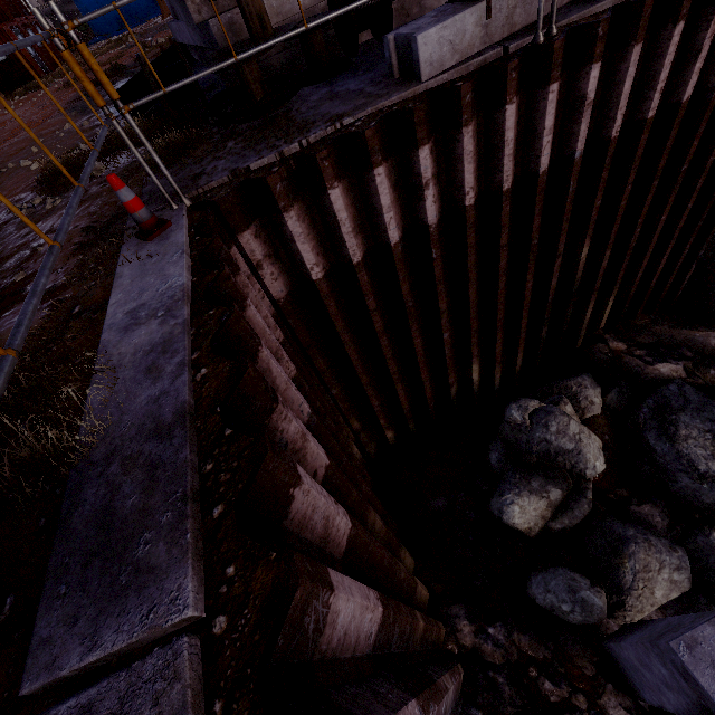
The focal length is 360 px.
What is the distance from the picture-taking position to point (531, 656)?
5.01 meters

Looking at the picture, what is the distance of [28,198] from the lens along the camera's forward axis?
5.14 meters

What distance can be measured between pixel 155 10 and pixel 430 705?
61.8 meters

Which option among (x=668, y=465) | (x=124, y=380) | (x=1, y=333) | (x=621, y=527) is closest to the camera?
(x=124, y=380)

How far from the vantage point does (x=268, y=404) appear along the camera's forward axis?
1976 mm

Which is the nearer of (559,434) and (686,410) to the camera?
(559,434)

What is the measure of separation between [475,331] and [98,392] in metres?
5.28

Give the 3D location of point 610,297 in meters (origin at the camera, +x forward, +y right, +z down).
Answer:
(6.84, 4.84, -1.14)

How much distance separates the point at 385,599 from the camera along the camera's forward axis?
2.30 metres

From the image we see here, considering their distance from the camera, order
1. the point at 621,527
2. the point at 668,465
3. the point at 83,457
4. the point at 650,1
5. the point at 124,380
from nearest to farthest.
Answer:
the point at 83,457
the point at 124,380
the point at 650,1
the point at 621,527
the point at 668,465

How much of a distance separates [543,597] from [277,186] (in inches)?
241

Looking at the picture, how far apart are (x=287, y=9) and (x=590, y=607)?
8.94 metres

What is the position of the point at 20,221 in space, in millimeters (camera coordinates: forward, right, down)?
(4520, -4258, -1716)

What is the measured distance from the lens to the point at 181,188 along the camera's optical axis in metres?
3.62

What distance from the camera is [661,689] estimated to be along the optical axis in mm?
3609

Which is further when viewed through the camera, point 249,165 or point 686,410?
point 686,410

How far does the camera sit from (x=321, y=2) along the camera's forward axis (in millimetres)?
4977

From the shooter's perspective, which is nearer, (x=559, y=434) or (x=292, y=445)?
(x=292, y=445)

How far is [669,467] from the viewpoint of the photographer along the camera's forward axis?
575cm

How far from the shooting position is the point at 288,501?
1.65 m

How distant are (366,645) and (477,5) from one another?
5.28 meters

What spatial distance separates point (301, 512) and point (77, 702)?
931 mm

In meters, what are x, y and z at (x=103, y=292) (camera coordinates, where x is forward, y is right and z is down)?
(2.76, -1.96, -0.51)
